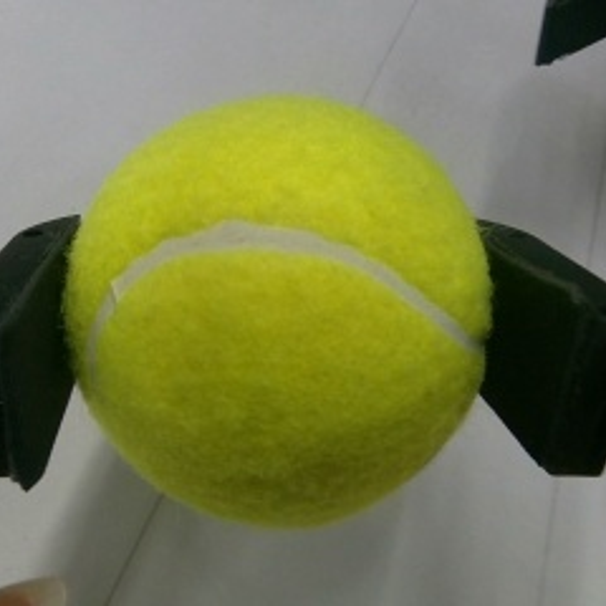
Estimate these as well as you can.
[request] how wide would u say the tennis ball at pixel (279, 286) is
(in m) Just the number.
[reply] 0.052
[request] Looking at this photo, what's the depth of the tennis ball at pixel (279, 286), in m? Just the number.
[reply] 0.055
